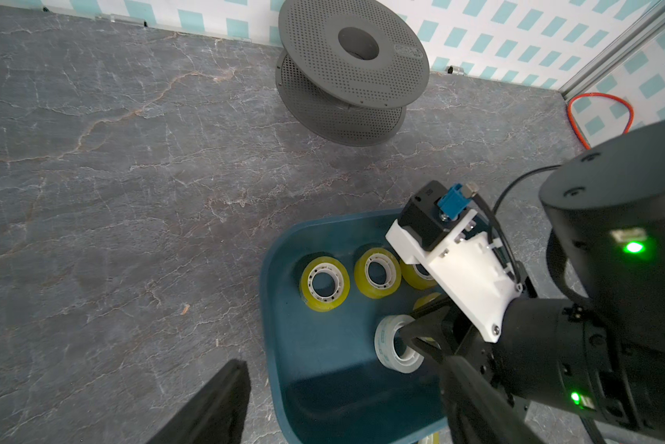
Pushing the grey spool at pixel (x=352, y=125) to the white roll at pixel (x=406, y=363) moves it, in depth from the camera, closer
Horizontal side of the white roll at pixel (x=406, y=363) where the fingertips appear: left
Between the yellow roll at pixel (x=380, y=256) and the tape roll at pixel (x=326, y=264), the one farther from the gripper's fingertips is the yellow roll.
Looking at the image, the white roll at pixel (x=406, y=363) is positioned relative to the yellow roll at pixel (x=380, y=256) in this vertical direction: down.
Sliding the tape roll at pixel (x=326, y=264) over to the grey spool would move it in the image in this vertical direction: up.
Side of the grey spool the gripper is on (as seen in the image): left
